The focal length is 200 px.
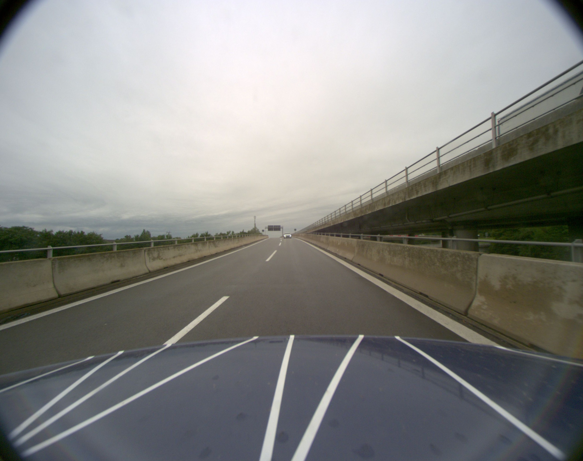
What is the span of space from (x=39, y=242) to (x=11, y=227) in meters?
7.86

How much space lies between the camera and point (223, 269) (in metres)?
9.50

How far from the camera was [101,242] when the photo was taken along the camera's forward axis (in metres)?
67.9

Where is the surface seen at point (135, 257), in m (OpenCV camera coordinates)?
(-5.95, 0.94, 7.76)

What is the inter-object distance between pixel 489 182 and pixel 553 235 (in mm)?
106138

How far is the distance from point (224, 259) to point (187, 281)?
5.74 metres

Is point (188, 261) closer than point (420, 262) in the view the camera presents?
No

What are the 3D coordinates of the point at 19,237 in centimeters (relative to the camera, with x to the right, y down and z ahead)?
(-7583, 128, 5671)

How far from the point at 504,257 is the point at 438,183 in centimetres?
10510

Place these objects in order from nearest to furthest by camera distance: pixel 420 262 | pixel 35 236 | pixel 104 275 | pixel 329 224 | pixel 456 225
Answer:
1. pixel 420 262
2. pixel 104 275
3. pixel 456 225
4. pixel 329 224
5. pixel 35 236

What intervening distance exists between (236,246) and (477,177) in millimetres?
18725

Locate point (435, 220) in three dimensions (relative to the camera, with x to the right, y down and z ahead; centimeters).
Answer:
(795, -69, 1140)

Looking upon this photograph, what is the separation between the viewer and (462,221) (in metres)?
11.5

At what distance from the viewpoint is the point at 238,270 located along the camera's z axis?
9288 mm

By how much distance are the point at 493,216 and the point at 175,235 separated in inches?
3379

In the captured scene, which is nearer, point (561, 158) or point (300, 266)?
point (561, 158)

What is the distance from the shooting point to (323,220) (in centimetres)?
3521

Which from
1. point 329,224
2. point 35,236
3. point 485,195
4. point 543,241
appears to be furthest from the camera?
point 543,241

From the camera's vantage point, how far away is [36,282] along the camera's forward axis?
4862 millimetres

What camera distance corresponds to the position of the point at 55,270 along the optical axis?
5.24 meters

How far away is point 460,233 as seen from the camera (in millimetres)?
11882

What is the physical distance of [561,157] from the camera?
15.0ft

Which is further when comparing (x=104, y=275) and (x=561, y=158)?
(x=104, y=275)
